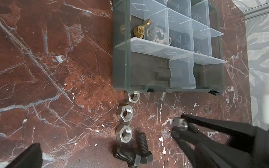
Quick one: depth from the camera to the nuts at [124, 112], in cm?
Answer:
About 25.5 cm from the camera.
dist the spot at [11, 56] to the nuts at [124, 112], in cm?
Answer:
I get 17.4 cm.
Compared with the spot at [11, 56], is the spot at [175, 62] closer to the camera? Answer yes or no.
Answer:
no
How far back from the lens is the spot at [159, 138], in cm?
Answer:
Estimated at 30.9 cm.
